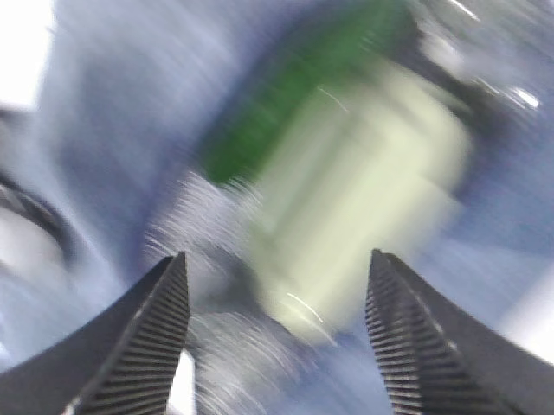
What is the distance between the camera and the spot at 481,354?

around 7.1 centimetres

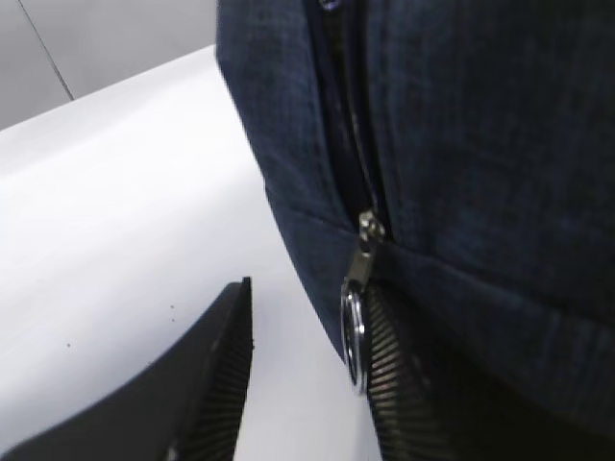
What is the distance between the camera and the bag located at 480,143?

around 7.3 centimetres

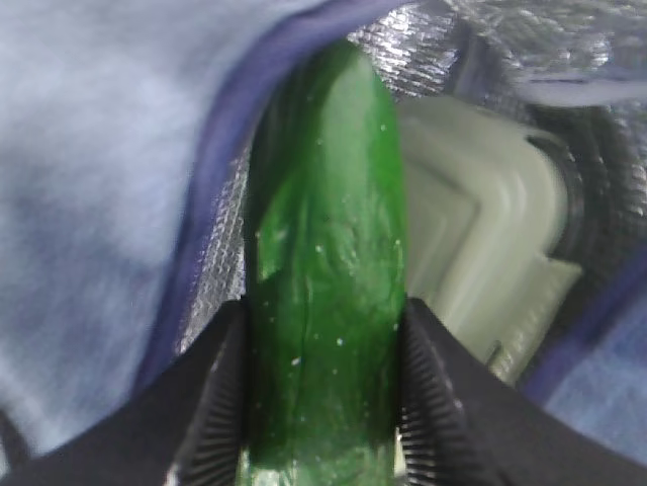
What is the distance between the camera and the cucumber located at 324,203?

around 9.4 centimetres

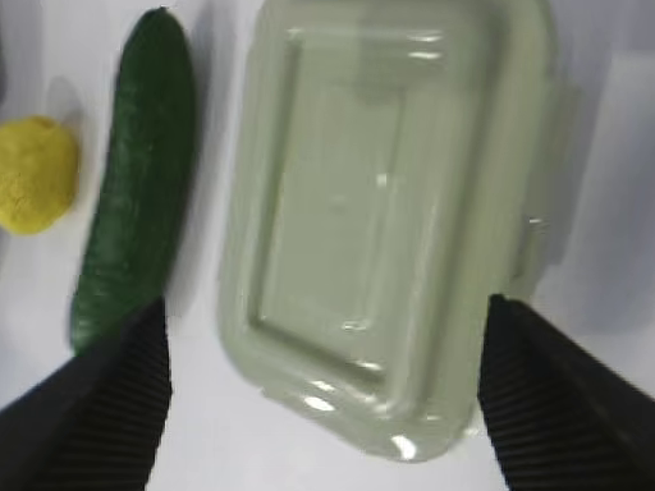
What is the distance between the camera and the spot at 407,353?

around 17.4 centimetres

